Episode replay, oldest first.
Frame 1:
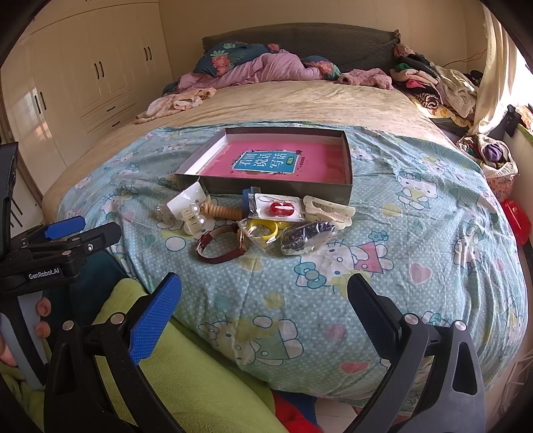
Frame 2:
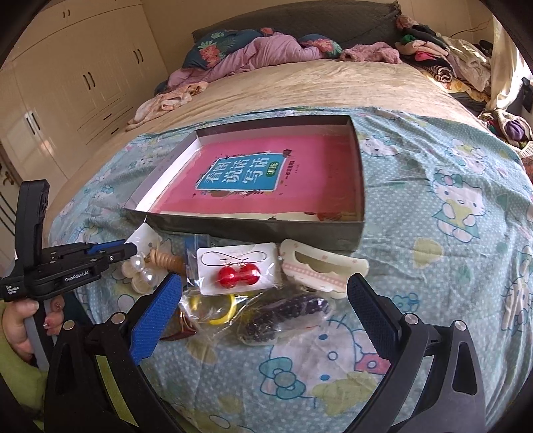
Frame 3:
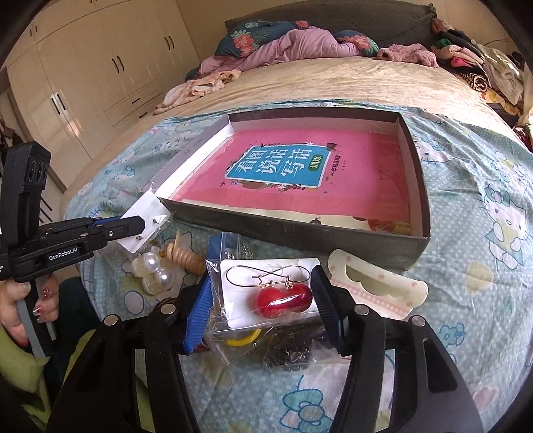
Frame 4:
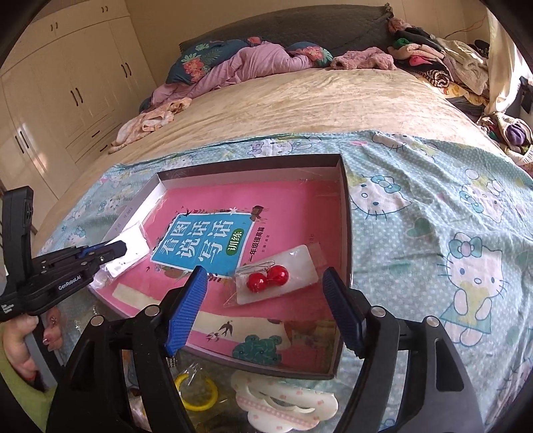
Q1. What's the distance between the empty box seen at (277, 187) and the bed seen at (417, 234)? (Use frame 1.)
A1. A string stretched from the empty box seen at (277, 187) to the bed seen at (417, 234) would measure 22.0 centimetres.

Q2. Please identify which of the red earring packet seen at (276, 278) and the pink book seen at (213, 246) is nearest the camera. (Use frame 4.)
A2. Comparing how far the red earring packet seen at (276, 278) and the pink book seen at (213, 246) are from the camera, the nearer is the red earring packet.

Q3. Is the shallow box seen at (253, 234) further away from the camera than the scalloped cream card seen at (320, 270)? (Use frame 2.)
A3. yes

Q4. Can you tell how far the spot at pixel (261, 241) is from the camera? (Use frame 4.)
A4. The camera sees the spot at pixel (261, 241) at a depth of 20.2 centimetres.

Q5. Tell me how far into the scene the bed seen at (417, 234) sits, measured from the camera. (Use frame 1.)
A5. Measured from the camera, the bed seen at (417, 234) is 23.4 centimetres away.

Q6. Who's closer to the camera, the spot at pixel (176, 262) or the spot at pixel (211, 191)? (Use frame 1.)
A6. The nearer to the camera, of the spot at pixel (176, 262) and the spot at pixel (211, 191), is the spot at pixel (176, 262).

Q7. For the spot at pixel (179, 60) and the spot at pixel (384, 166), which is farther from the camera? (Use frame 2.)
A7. For the spot at pixel (179, 60) versus the spot at pixel (384, 166), the deeper object is the spot at pixel (179, 60).

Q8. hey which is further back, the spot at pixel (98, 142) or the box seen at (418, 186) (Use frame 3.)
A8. Of the spot at pixel (98, 142) and the box seen at (418, 186), the one sitting further away is the spot at pixel (98, 142).

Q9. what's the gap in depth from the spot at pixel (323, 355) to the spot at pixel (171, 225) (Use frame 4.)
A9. The additional distance from the camera to the spot at pixel (171, 225), beyond the spot at pixel (323, 355), is 14.3 centimetres.

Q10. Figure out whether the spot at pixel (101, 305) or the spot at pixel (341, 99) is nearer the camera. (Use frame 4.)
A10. The nearer to the camera, of the spot at pixel (341, 99) and the spot at pixel (101, 305), is the spot at pixel (101, 305).

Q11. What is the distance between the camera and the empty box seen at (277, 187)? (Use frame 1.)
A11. From where the picture was taken, the empty box seen at (277, 187) is about 29.5 centimetres away.

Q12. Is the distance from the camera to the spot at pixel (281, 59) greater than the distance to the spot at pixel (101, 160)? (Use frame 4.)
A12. yes

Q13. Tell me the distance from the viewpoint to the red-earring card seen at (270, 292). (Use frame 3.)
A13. The camera's distance to the red-earring card seen at (270, 292) comes out to 10.7 centimetres.

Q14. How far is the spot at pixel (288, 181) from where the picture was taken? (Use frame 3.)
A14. The camera is separated from the spot at pixel (288, 181) by 22.2 centimetres.

